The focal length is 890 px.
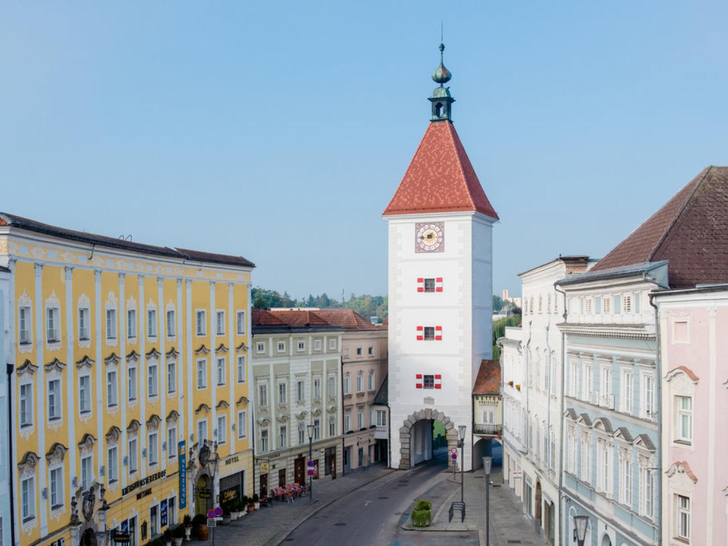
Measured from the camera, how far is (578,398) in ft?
121

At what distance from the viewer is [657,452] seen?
92.2 ft

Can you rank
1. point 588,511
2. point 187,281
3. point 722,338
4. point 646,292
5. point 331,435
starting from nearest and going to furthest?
point 722,338 → point 646,292 → point 588,511 → point 187,281 → point 331,435

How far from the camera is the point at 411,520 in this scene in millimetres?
49941

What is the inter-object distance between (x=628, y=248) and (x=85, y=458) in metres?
23.1

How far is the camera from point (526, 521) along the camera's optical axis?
49.9 m

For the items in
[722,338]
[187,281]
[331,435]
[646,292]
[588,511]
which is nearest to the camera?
[722,338]

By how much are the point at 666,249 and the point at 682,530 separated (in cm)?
931

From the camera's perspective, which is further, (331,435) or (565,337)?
(331,435)

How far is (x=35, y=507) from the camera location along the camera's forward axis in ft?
102

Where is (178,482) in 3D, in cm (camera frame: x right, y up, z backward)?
(-955, -1075, -4565)

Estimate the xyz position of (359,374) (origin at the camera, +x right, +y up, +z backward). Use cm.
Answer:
(-39, -825, -7251)

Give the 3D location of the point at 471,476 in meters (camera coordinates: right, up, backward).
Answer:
(8.15, -15.49, -68.06)

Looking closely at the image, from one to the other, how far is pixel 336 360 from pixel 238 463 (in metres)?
17.4

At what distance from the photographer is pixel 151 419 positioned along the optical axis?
42.3 meters

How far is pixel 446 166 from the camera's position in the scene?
239ft

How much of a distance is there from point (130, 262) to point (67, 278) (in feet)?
19.3

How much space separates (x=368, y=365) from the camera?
7402cm

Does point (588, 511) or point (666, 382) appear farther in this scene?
point (588, 511)

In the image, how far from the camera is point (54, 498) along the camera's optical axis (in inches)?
1296

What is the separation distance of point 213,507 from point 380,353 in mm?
29689

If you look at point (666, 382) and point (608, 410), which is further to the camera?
point (608, 410)

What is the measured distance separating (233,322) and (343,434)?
20435mm
